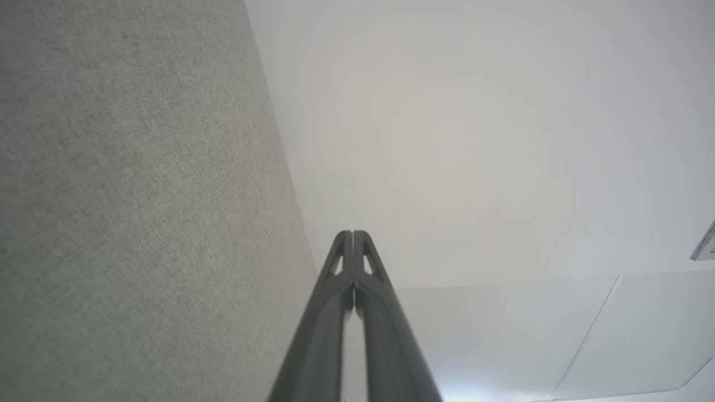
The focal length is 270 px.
### How far off is the surface at [165, 167] from the surface at [270, 131]? Answer in centimetres.
19.8

### how far between the surface at [230, 340] and the surface at [63, 213]
Answer in centimetres.
16.7

### How far is the surface at [63, 213] from where the picture was taken? Answer in centimetres.
11.9

### Of the surface at [230, 340] and the surface at [270, 131], which has the smaller depth?
surface at [230, 340]

### How far is it from the surface at [205, 273] over to the surface at [272, 176]? Answer in centimetres.
16.2

### Please report the distance between the lens and the surface at [205, 273]. Answer in centimetres.
20.6

### Depth ordering question: the surface at [165, 167] in front of the surface at [272, 176] relative to the camera? Write 1 for yes and 0 for no.
1

### Let me know the depth of the surface at [132, 49]. Answer in centimetres.
15.8

